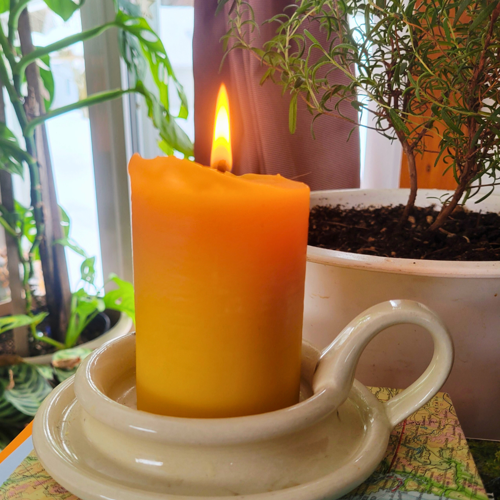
Prompt: What's the depth of the lit candle at (217, 286) in this frame?
Response: 0.331 meters

Prompt: What's the depth of the terracotta pot at (4, 310) in this frame?
Response: 0.821 meters

Prompt: What's the depth of the spot at pixel (344, 439) in this frame?
Response: 0.346 meters

Prompt: What's the depth of the ceramic candle holder in this frame?
Response: 0.327 meters

Prompt: What's the depth of the candle holder handle in this frame?
Response: 0.348 meters

